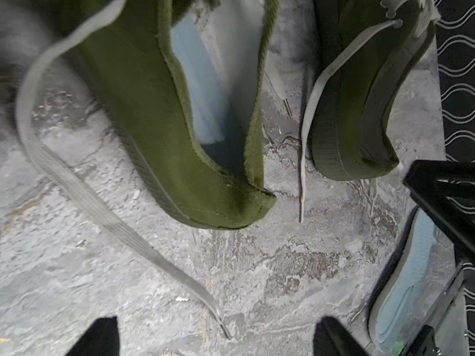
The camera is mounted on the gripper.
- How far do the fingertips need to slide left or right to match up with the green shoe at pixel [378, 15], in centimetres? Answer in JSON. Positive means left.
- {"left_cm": -14.3}
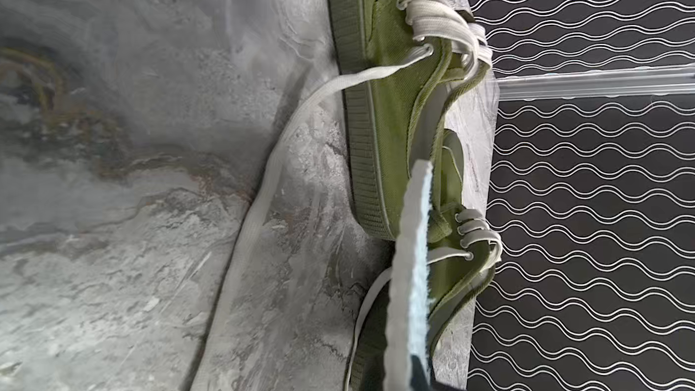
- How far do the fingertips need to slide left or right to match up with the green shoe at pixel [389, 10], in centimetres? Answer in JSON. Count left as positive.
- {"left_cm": 0.5}
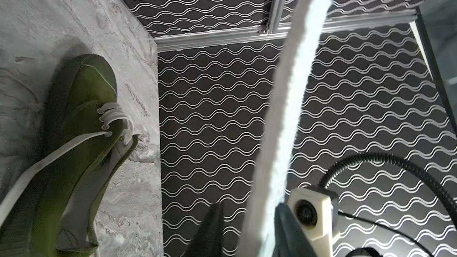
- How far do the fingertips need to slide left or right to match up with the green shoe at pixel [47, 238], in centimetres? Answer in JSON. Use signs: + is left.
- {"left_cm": 19.5}
